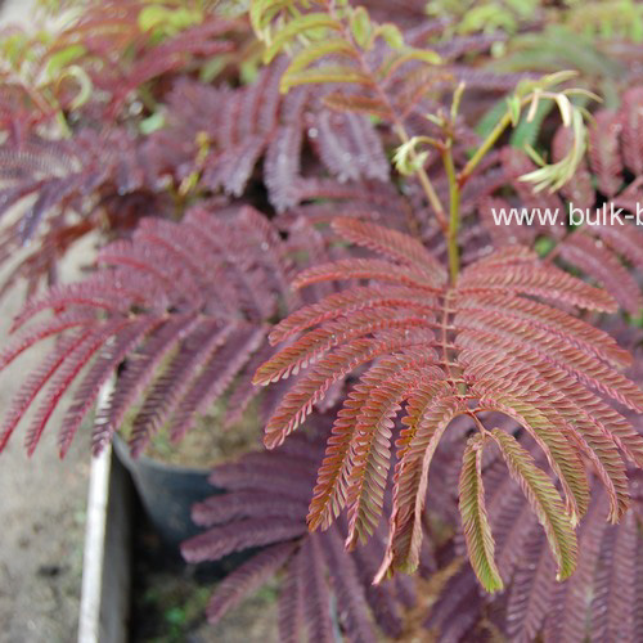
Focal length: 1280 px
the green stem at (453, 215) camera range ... 67.9 cm
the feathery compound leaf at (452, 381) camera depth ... 53.8 cm
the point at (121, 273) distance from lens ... 68.1 cm
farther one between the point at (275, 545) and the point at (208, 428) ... The point at (208, 428)
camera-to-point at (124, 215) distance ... 84.0 cm
